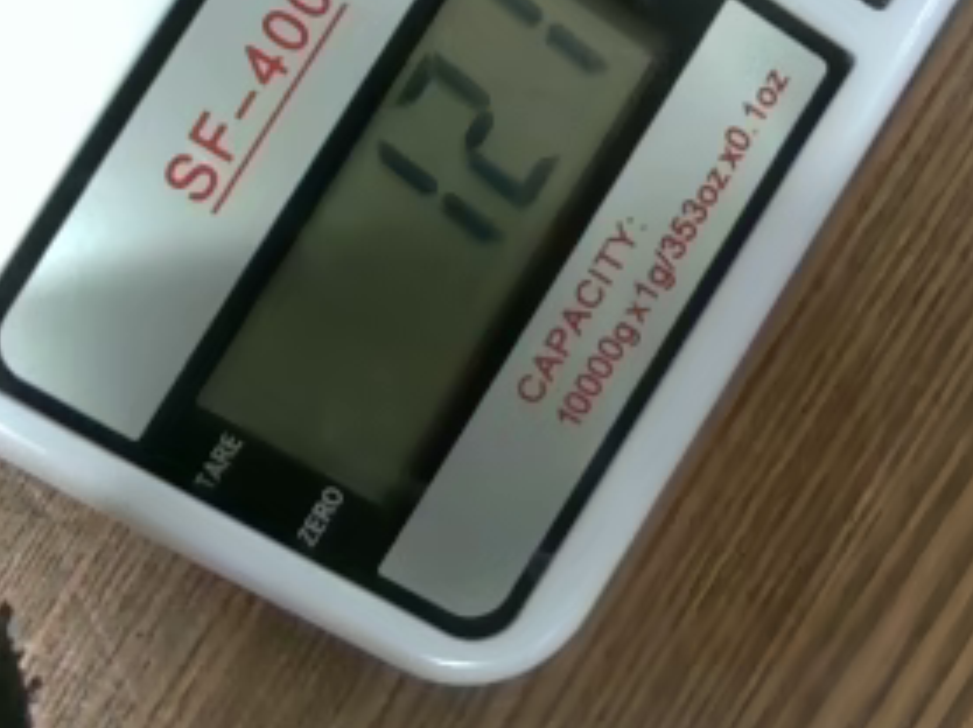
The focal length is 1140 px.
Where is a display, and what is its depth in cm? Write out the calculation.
Location: (355, 355)
Edge pixels: (344, 160), (528, 275)
Apparent span = sqrt((528 - 344)**2 + (275 - 160)**2) = 217 px
Real span ~ 2.0 cm
Depth = focal length * real span / apparent span = 1140 * 2.0 / 217 = 10.5 cm
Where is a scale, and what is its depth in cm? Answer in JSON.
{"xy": [271, 110], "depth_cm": 10.1}
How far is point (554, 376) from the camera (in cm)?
10.8
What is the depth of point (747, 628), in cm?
12.8
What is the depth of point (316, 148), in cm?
10.2
